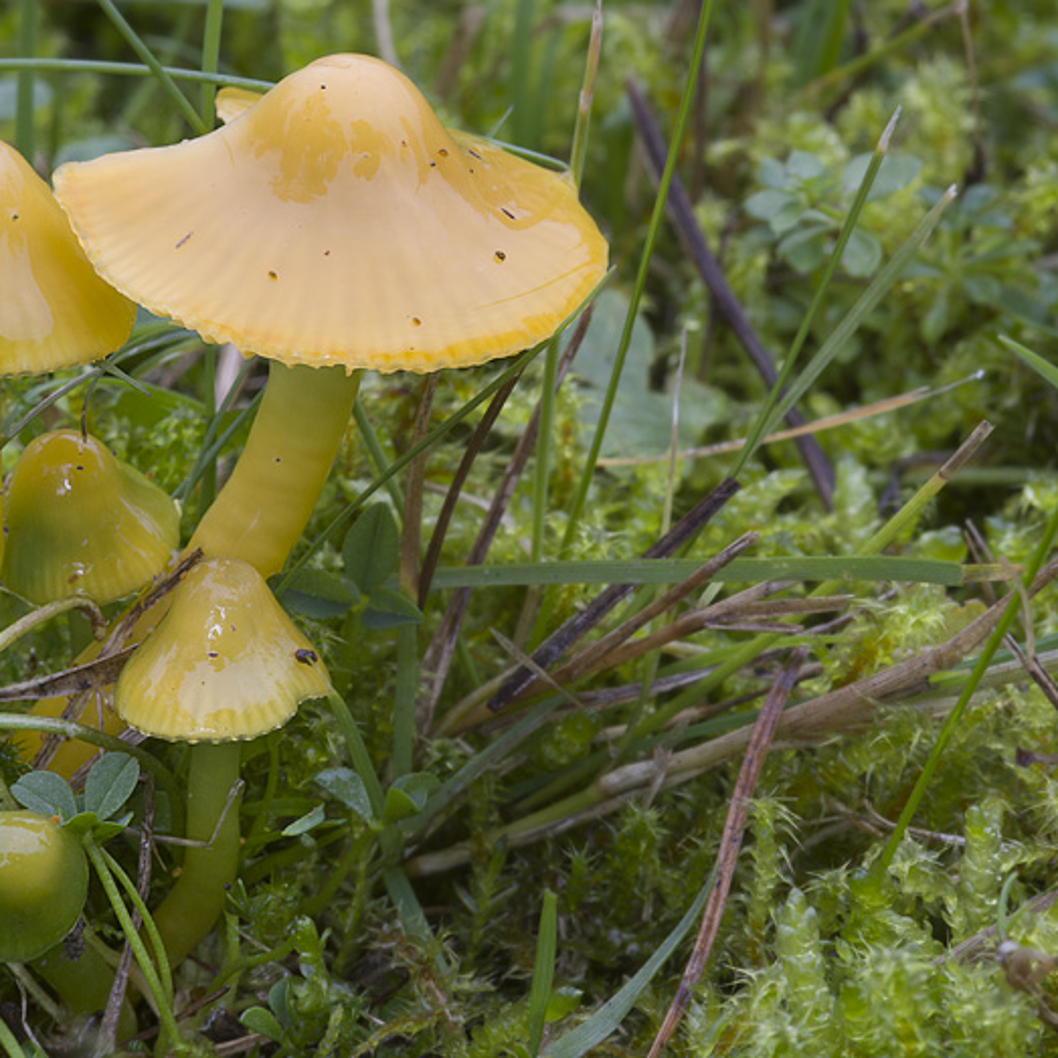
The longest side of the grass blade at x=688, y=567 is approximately 1.4 inches.
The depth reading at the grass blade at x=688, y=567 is 5.7 inches.
